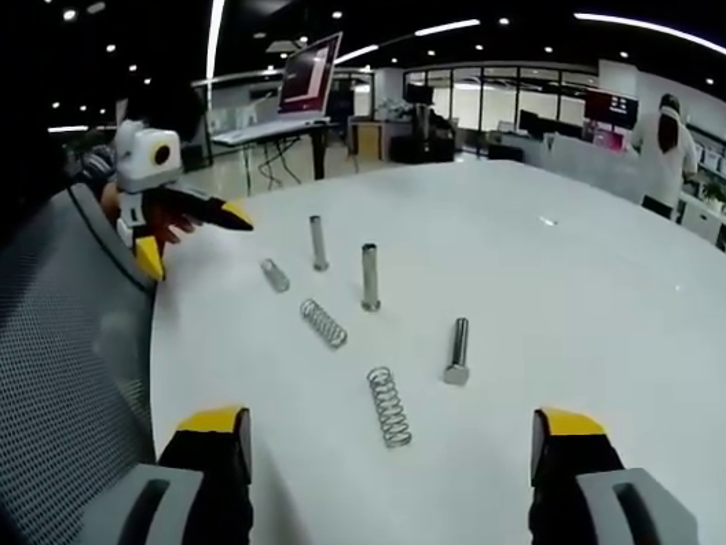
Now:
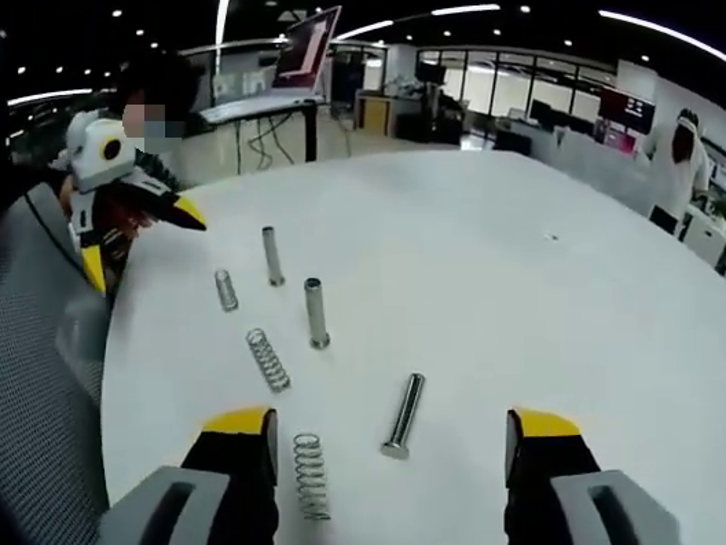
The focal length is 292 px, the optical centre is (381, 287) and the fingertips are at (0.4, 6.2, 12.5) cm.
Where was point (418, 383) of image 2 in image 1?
[464, 323]
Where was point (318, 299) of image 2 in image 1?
[372, 261]
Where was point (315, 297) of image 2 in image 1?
[370, 259]
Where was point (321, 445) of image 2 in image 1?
[392, 378]
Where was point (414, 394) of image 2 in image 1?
[463, 329]
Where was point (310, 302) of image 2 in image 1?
[365, 262]
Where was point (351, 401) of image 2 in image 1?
[407, 345]
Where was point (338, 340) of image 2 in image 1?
[386, 304]
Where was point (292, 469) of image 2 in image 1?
[366, 404]
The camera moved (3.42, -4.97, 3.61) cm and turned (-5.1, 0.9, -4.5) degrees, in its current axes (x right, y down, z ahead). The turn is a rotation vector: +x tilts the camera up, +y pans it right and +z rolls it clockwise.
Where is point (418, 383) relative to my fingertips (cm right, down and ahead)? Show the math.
In image 1: (464, 323)
Lens distortion: small
Corrected for the turn = (464, 323) rotated by (5.1, -0.9, 4.5) degrees = (456, 303)
Parallax in y = 303 - 383 = -80 px
Pixels from centre = 303 - 287 = 16 px
Depth = (focal length * move down - pixels from centre * move ahead) / parallax = (292 * (-4.97) - 16 * 3.61) / (-80) = (-1451.24 - 57.76) / (-80) = -1509 / (-80) = 18.9 cm
Right of the camera ~ 2.6 cm
Down from the camera ~ 6.5 cm
From the fingertips = (right, down, depth) - fingertips = (2.6, 6.5, 18.9) - (0.4, 6.2, 12.5) = (2.2, 0.3, 6.4) cm
Between the fingers? no
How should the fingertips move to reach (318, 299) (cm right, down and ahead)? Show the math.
In image 1: (372, 261)
Lens distortion: small
Corrected for the turn = (372, 261) rotated by (5.1, -0.9, 4.5) degrees = (370, 234)
Parallax in y = 234 - 299 = -65 px
Pixels from centre = 234 - 287 = -53 px
Depth = (focal length * move down - pixels from centre * move ahead) / parallax = (292 * (-4.97) - (-53) * 3.61) / (-65) = (-1451.24 - (-191.33)) / (-65) = -1259.91 / (-65) = 19.4 cm
Right of the camera = (x - centre x) * depth / focal length = (318 - 381) * 19.4 / 292 = -4.2 cm
Down from the camera = (y - centre y) * depth / focal length = (299 - 287) * 19.4 / 292 = 0.8 cm
From the fingertips = (right, down, depth) - fingertips = (-4.2, 0.8, 19.4) - (0.4, 6.2, 12.5) = (-4.6, -5.4, 6.9) cm
Between the fingers? no
